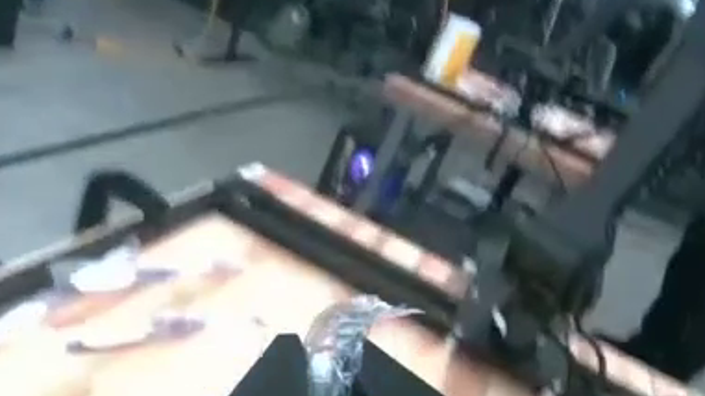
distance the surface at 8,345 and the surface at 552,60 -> About 1.75 metres, straight-line.
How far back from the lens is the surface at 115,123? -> Its depth is about 3.03 metres.
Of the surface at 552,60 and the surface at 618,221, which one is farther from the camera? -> The surface at 552,60 lies farther out.
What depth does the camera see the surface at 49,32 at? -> About 3.93 metres from the camera.
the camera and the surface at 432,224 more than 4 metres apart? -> no
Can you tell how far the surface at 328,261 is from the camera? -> Maybe 0.68 metres.
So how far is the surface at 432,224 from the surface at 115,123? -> My estimate is 1.69 metres.
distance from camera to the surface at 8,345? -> It's 0.39 metres away.
